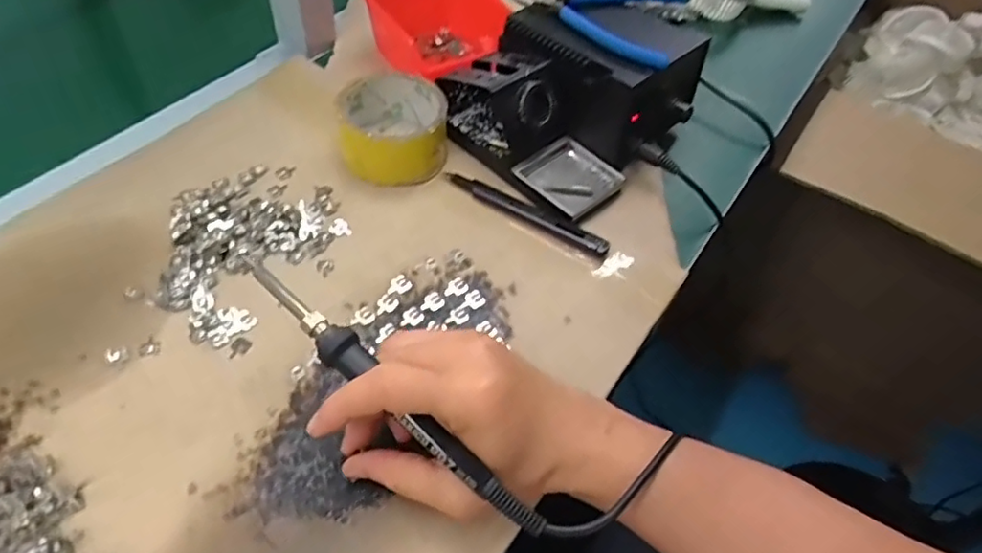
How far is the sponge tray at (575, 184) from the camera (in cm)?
50.0
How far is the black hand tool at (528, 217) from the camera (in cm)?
47.5
